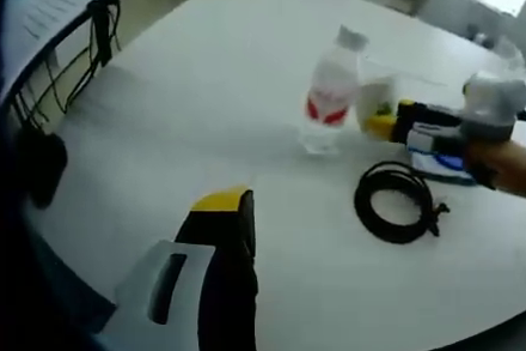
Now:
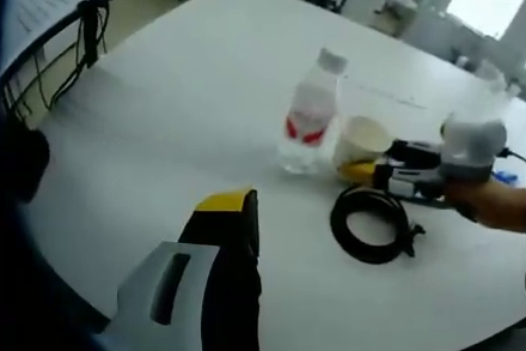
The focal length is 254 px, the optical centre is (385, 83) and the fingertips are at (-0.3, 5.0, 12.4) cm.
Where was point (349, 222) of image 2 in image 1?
[373, 201]
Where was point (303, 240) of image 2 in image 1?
[325, 221]
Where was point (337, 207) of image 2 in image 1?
[361, 187]
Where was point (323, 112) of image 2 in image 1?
[344, 90]
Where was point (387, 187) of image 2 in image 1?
[411, 162]
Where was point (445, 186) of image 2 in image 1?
[466, 145]
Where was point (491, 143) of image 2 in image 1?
[513, 102]
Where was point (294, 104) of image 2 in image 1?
[314, 84]
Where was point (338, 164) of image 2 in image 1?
[361, 143]
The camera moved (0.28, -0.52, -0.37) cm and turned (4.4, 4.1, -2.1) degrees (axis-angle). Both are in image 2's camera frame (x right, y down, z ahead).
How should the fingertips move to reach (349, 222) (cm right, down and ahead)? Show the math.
Match in image 1: (373, 201)
Lens distortion: too large to triangulate
Depth by eye: about 28.5 cm
Right of the camera: about -4.5 cm
Down from the camera: about 17.5 cm
Offset = (right, down, depth) - fingertips = (-4.5, 17.5, 28.5) - (-0.3, 5.0, 12.4) = (-4.2, 12.5, 16.1) cm
Between the fingers? no
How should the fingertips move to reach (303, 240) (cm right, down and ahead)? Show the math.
Match in image 1: (325, 221)
Lens distortion: too large to triangulate
Depth by eye: about 23.4 cm
Right of the camera: about -9.2 cm
Down from the camera: about 17.4 cm
Offset = (right, down, depth) - fingertips = (-9.2, 17.4, 23.4) - (-0.3, 5.0, 12.4) = (-8.9, 12.4, 11.0) cm
Between the fingers? no
